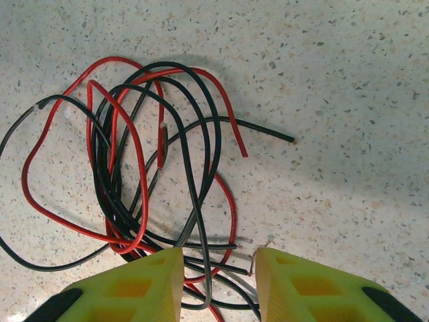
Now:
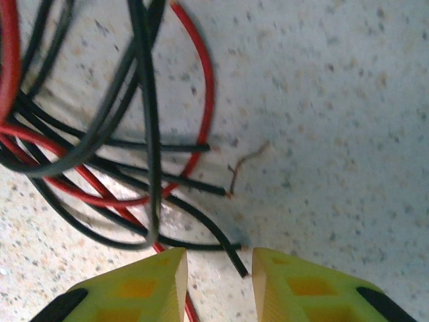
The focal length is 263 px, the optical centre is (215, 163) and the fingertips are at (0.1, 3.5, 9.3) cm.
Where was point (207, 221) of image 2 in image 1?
[239, 289]
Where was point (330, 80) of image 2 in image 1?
[299, 205]
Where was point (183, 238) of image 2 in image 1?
[226, 301]
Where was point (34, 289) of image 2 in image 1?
out of view
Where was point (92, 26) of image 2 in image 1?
[168, 180]
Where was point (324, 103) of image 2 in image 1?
[298, 217]
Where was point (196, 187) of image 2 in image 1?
[231, 269]
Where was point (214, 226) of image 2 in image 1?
[243, 292]
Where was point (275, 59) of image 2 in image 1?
[267, 194]
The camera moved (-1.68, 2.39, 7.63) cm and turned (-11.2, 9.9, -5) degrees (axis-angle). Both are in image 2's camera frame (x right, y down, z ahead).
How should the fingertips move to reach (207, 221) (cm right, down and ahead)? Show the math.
Same point in image 1: (239, 289)
Lens distortion: small
Without the rotation = (239, 289) rotated by (11.2, -9.9, 5) degrees = (185, 230)
Parallax in x = 185 - 207 = -22 px
Pixels from centre = 185 - 215 = -30 px
Depth = (focal length × move right - pixels from centre × move ahead) / parallax = (263 × (-1.68) - (-30) × 7.63) / (-22) = (-441.84 - (-228.9)) / (-22) = -212.94 / (-22) = 9.7 cm
Right of the camera = (x - centre x) × depth / focal length = (207 - 215) × 9.7 / 263 = -0.3 cm
Down from the camera = (y - centre y) × depth / focal length = (221 - 163) × 9.7 / 263 = 2.1 cm
Offset = (right, down, depth) - fingertips = (-0.3, 2.1, 9.7) - (0.1, 3.5, 9.3) = (-0.4, -1.4, 0.4) cm
Between the fingers? maybe
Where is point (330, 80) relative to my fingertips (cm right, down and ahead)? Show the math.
Same point in image 1: (299, 205)
Lens distortion: small
Without the rotation = (299, 205) rotated by (11.2, -9.9, 5) degrees = (249, 157)
Parallax in x = 249 - 330 = -81 px
Pixels from centre = 249 - 215 = 34 px
Depth = (focal length × move right - pixels from centre × move ahead) / parallax = (263 × (-1.68) - 34 × 7.63) / (-81) = (-441.84 - 259.42) / (-81) = -701.26 / (-81) = 8.7 cm
Right of the camera = (x - centre x) × depth / focal length = (330 - 215) × 8.7 / 263 = 3.8 cm
Down from the camera = (y - centre y) × depth / focal length = (80 - 163) × 8.7 / 263 = -2.7 cm
Offset = (right, down, depth) - fingertips = (3.8, -2.7, 8.7) - (0.1, 3.5, 9.3) = (3.7, -6.2, -0.6) cm
Between the fingers? no
